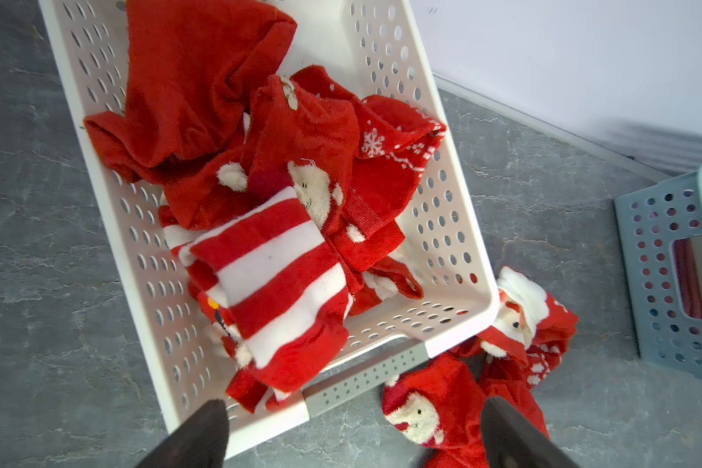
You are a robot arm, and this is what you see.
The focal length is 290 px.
Operator: The white basket seen at (349, 34) — how far ahead of the fingertips along the approach axis? Report lengths in centimeters.
Robot: 26.2
Operator: Along the tool's up/down axis, how far is the white basket seen at (349, 34) from the gripper's pointing line? Report lengths in centimeters.
Robot: 13.6 up
Operator: sideways offset the white basket seen at (349, 34) vs gripper
Report lengths in centimeters.
Robot: 0.1 to the right
